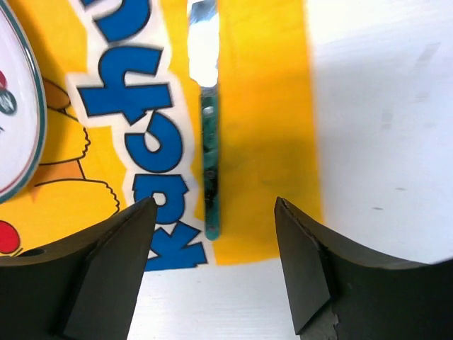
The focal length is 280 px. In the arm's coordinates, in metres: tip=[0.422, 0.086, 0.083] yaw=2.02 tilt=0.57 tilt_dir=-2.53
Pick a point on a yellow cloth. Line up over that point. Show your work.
Yellow cloth: at (74, 191)
Where the gripper would land: (227, 169)
Offset right in the image: about -0.126 m
Offset up in the image: about -0.025 m
Image right, in the arm's axes = (cos(yaw), sin(yaw)) = (cos(2.02), sin(2.02)) = (-0.434, 0.901)
Image up, in the arm's axes = (-sin(yaw), cos(yaw)) = (-0.901, -0.434)
Move = offset right * image right + offset up * image up = -0.126 * (-0.434, 0.901) + (-0.025) * (-0.901, -0.434) = (0.077, -0.103) m
Target = tip + move = (0.422, 0.086) + (0.077, -0.103) = (0.499, -0.017) m
Length of the move = sqrt(0.077^2 + (-0.103)^2) = 0.129 m
Lined up before the move (within 0.02 m)? 0.129 >= 0.02, so no
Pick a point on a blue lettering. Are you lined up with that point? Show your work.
Blue lettering: at (172, 248)
Where the gripper would land: (227, 169)
Offset right in the image: about -0.047 m
Offset up in the image: about -0.075 m
Image right, in the arm's axes = (cos(yaw), sin(yaw)) = (cos(2.02), sin(2.02)) = (-0.434, 0.901)
Image up, in the arm's axes = (-sin(yaw), cos(yaw)) = (-0.901, -0.434)
Move = offset right * image right + offset up * image up = -0.047 * (-0.434, 0.901) + (-0.075) * (-0.901, -0.434) = (0.088, -0.010) m
Target = tip + move = (0.422, 0.086) + (0.088, -0.010) = (0.510, 0.076) m
Length of the move = sqrt(0.088^2 + (-0.010)^2) = 0.089 m
Lined up (within 0.02 m)? 0.089 >= 0.02, so no
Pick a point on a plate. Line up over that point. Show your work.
Plate: at (23, 98)
Where the gripper would land: (227, 169)
Offset right in the image: about -0.147 m
Offset up in the image: about 0.050 m
Image right, in the arm's axes = (cos(yaw), sin(yaw)) = (cos(2.02), sin(2.02)) = (-0.434, 0.901)
Image up, in the arm's axes = (-sin(yaw), cos(yaw)) = (-0.901, -0.434)
Move = offset right * image right + offset up * image up = -0.147 * (-0.434, 0.901) + 0.050 * (-0.901, -0.434) = (0.019, -0.154) m
Target = tip + move = (0.422, 0.086) + (0.019, -0.154) = (0.441, -0.068) m
Length of the move = sqrt(0.019^2 + (-0.154)^2) = 0.155 m
Lined up before the move (within 0.02 m)? 0.155 >= 0.02, so no
